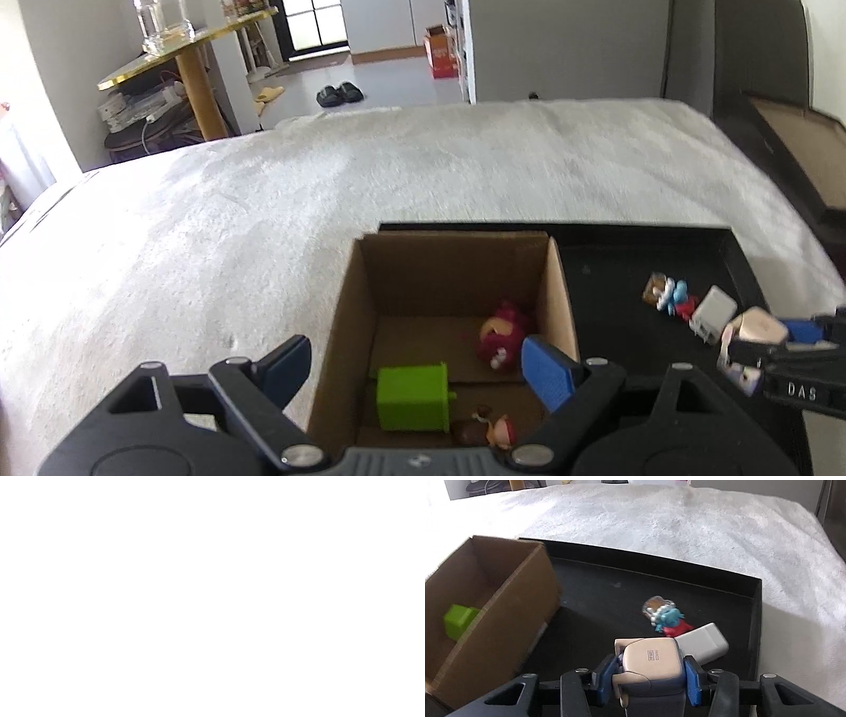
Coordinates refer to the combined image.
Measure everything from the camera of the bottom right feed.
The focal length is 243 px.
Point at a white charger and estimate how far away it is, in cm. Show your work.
Position in the image: (704, 643)
Endpoints: (696, 628), (710, 662)
Span in pixels = sqrt((710 - 696)**2 + (662 - 628)**2) = 37 px
Physical span ~ 3.9 cm
Depth = focal length * physical span / span in pixels = 243 * 3.9 / 37 = 25.6 cm
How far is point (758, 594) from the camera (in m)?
0.28
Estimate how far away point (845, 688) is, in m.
0.20
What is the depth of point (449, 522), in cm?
64.3
